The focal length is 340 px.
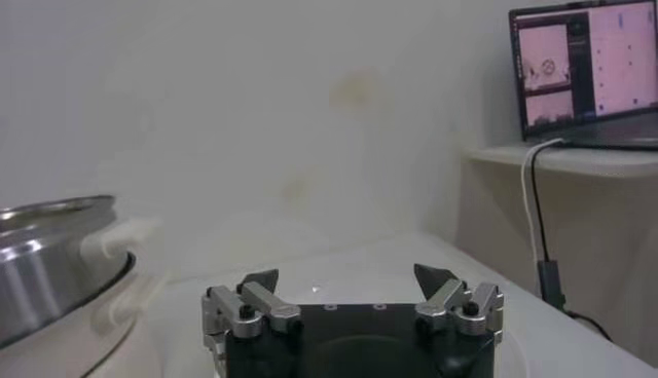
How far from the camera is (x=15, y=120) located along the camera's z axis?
580mm

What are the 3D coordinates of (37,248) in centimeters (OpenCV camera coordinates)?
(-22.2, 4.0, 25.3)

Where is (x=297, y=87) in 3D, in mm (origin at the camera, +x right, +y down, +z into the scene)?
(-67, -211, 663)

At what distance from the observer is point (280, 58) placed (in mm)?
648

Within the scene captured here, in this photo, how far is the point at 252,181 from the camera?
675mm

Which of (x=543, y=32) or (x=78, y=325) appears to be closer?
(x=78, y=325)

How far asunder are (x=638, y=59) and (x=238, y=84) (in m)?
0.865

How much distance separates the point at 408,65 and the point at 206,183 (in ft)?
1.560

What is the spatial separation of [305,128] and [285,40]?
17.0 cm

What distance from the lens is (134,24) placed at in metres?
0.589

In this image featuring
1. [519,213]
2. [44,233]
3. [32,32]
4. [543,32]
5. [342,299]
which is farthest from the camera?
[519,213]

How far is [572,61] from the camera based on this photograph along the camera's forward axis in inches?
27.55

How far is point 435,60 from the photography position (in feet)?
2.334

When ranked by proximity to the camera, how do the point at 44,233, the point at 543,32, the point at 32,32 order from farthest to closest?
the point at 543,32 > the point at 32,32 > the point at 44,233

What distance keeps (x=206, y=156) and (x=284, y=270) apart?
0.874 ft

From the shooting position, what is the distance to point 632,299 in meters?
0.875

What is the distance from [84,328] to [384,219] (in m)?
0.568

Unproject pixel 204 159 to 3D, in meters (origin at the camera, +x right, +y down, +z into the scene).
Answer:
(-0.246, -0.069, 0.651)

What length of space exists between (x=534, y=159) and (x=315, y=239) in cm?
43.2

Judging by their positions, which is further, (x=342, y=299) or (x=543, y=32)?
(x=543, y=32)

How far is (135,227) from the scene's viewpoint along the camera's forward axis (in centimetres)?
31.8

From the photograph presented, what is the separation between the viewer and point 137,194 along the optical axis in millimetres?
639

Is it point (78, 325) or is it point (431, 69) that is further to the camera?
point (431, 69)
